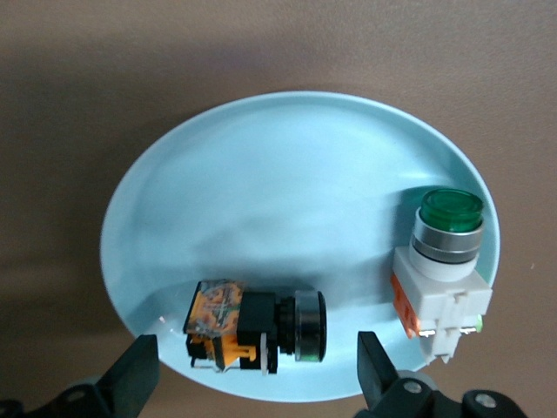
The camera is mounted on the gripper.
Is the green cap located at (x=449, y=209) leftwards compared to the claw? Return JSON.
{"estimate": false}

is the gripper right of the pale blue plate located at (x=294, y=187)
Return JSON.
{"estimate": false}

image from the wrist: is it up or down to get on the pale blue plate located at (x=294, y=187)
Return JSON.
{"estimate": "up"}

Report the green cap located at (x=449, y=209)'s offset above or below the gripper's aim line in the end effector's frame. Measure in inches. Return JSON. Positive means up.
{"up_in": 2.6}

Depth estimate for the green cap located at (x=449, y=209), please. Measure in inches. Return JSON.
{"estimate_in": 5.3}

